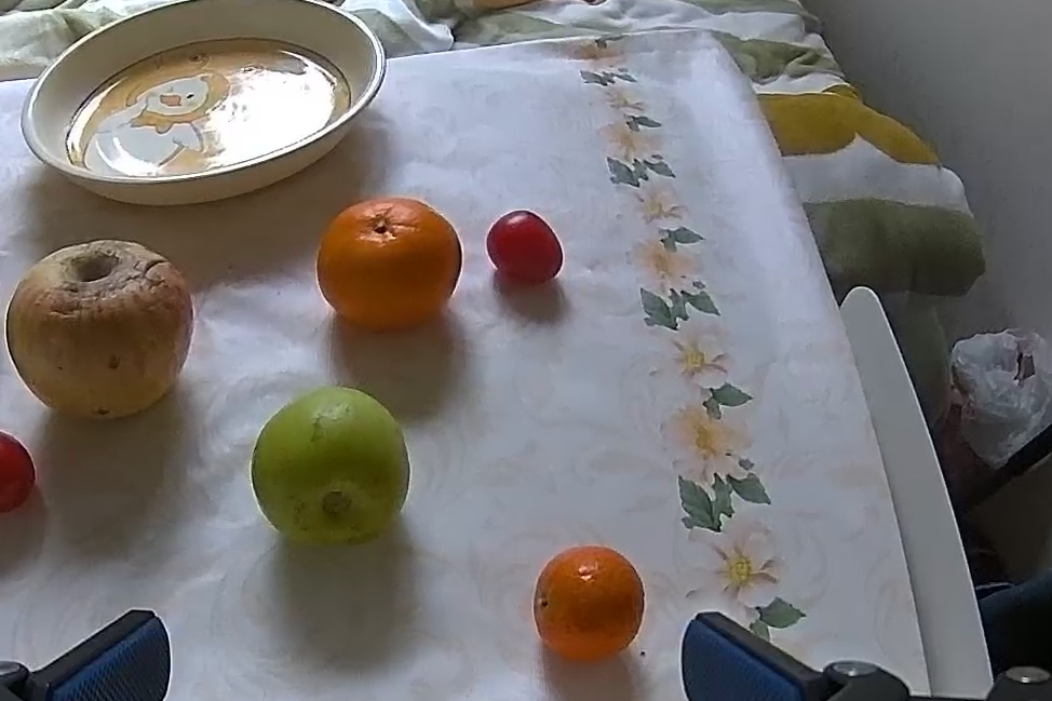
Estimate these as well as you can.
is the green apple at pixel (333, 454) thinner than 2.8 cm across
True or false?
False.
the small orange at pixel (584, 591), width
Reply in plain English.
Side to side, the width of the small orange at pixel (584, 591) is about 3.5 cm.
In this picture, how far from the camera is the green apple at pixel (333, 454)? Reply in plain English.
Along the camera's viewing axis, the green apple at pixel (333, 454) is 24.8 cm out.
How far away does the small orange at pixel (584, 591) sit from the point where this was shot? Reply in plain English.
From the viewpoint of this photo, the small orange at pixel (584, 591) is 24.0 cm away.
